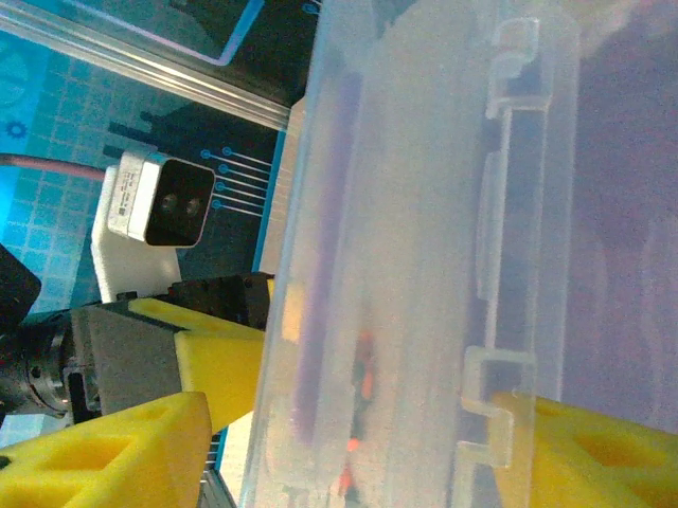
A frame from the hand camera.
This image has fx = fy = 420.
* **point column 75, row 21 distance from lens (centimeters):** 67.8
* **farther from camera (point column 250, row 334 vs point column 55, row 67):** point column 55, row 67
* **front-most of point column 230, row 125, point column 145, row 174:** point column 145, row 174
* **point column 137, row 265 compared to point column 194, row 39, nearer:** point column 137, row 265
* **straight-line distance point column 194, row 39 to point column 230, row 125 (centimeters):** 18.6
